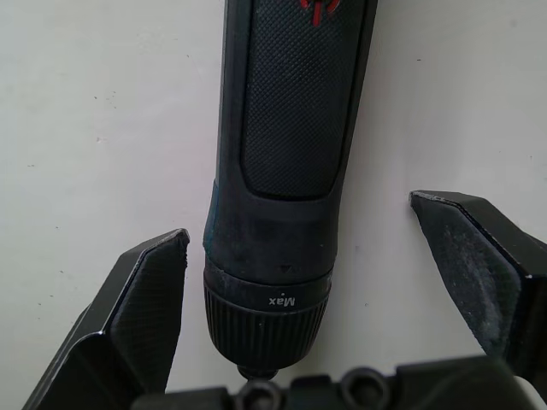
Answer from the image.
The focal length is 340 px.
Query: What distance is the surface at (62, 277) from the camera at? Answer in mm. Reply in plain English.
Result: The surface at (62, 277) lies at roughly 137 millimeters from the camera.
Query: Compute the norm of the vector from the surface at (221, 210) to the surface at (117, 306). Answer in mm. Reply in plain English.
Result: The vector from the surface at (221, 210) to the surface at (117, 306) has a length of 35 millimeters.
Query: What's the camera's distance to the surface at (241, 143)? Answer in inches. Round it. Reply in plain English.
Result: Measured from the camera, the surface at (241, 143) is 3 inches away.
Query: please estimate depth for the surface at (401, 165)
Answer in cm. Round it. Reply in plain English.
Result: The distance between the lens and the surface at (401, 165) is 11 centimeters.
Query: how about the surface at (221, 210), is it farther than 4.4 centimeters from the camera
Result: Yes.
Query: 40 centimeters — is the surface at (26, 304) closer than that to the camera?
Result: Yes.
